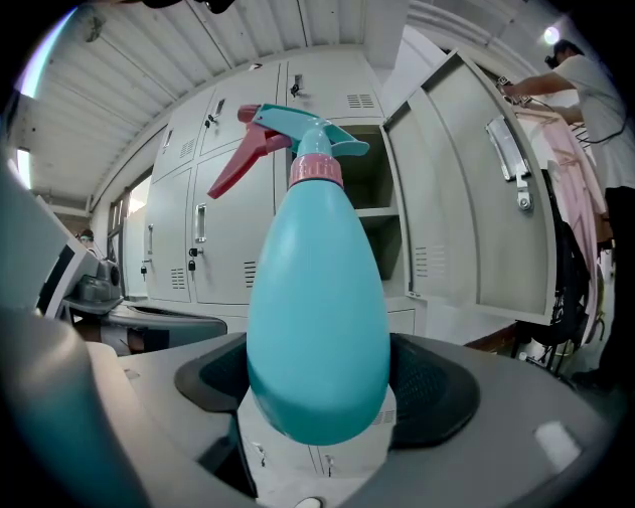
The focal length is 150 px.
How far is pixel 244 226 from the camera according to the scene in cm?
33.2

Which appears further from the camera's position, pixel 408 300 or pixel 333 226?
pixel 408 300

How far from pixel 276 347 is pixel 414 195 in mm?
334

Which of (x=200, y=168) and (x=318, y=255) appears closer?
(x=318, y=255)

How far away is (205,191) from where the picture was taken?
34.8 cm

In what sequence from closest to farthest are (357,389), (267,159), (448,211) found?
(357,389), (448,211), (267,159)

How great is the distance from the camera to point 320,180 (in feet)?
0.288

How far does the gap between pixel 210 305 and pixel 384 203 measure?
24.82 inches

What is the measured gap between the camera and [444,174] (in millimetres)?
188

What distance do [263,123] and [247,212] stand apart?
26.8cm

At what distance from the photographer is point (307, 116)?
96mm

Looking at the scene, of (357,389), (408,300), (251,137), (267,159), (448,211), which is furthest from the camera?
(267,159)

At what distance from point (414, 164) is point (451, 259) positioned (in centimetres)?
19.5

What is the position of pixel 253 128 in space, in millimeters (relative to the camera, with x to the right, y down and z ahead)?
(-51, -100, 96)

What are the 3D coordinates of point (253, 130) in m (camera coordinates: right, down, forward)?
(-0.051, -0.097, 0.096)

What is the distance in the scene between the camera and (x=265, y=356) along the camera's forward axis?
64 millimetres

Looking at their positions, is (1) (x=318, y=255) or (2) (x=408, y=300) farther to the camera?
(2) (x=408, y=300)

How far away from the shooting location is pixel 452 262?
19.3 centimetres

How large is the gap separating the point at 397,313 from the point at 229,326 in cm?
39.7

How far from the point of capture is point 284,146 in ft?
0.328

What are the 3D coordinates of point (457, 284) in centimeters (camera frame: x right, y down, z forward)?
(21.4, 4.6, 18.2)

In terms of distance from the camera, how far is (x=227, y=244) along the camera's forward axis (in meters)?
0.337

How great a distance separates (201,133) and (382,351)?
0.689m
